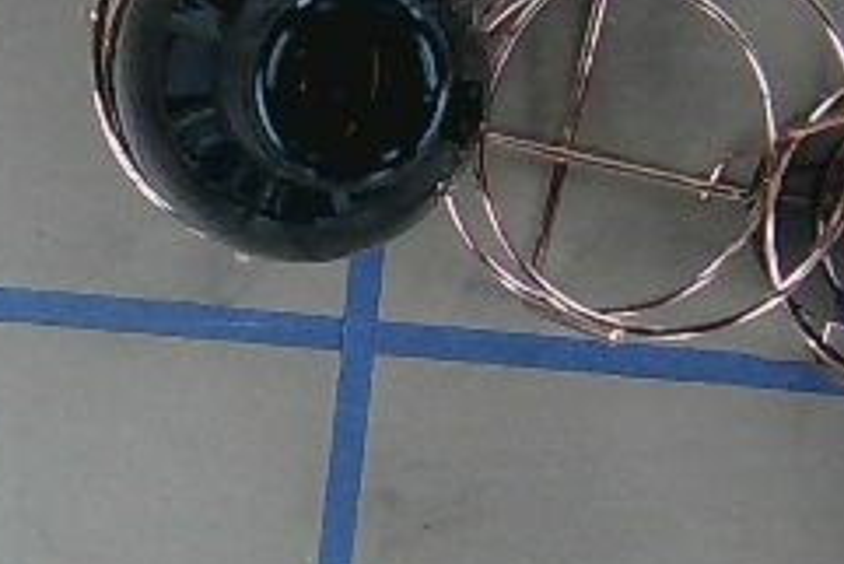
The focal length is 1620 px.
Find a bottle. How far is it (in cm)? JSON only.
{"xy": [302, 50], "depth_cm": 20.6}
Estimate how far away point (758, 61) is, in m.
0.458
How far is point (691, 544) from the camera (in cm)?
47.9
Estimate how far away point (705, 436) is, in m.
0.474
